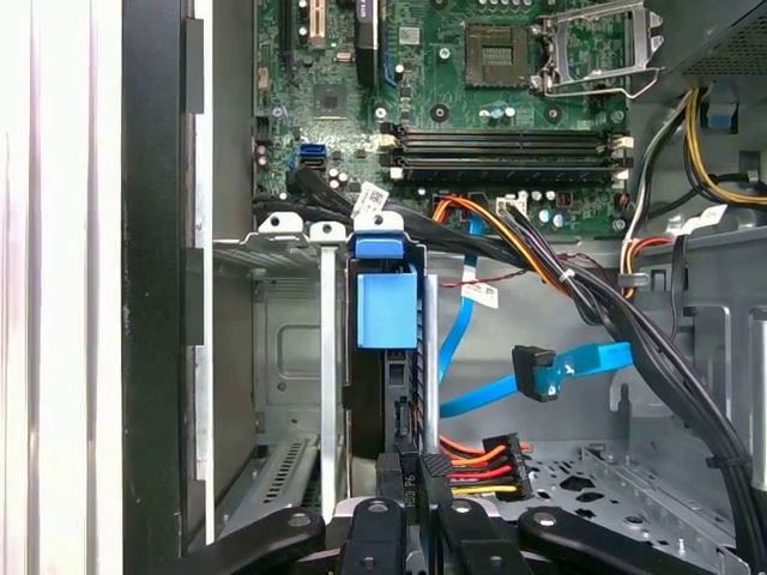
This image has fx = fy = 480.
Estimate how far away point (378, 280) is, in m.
0.169
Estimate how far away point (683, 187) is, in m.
0.323
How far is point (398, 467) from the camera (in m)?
0.148
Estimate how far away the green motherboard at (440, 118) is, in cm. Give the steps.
Actual size: about 24.1 cm
Opposite edges: (257, 118), (624, 118)
Size in the image = 624 - 257 = 367 px
Depth = focal length * actual size / size in the image = 480 * 24.1 / 367 = 31.5 cm
